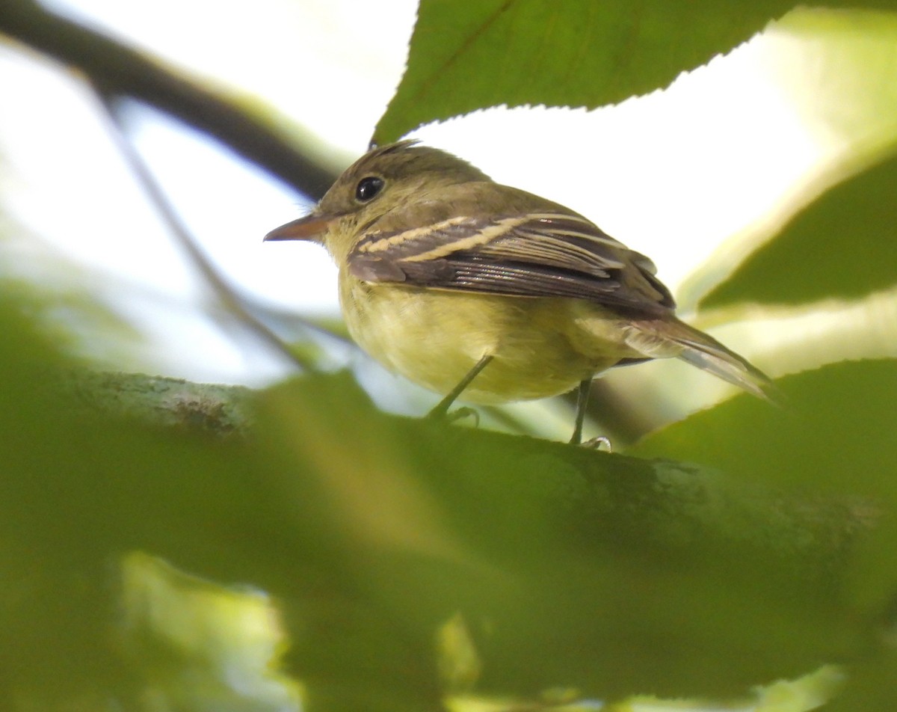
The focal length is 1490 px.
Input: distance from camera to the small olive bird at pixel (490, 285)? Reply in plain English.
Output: The small olive bird at pixel (490, 285) lies at roughly 0.365 meters from the camera.
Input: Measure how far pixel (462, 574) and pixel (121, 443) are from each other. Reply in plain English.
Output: The straight-line distance between pixel (462, 574) and pixel (121, 443) is 0.042 meters.
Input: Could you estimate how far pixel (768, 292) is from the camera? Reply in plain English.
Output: The picture puts pixel (768, 292) at a depth of 0.196 meters.
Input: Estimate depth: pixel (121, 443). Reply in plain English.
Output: The picture puts pixel (121, 443) at a depth of 0.168 meters.
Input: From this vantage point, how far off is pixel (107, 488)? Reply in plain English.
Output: The distance from the camera to pixel (107, 488) is 0.167 meters.
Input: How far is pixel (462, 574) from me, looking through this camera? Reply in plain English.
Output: The z-distance from the camera to pixel (462, 574) is 0.173 meters.
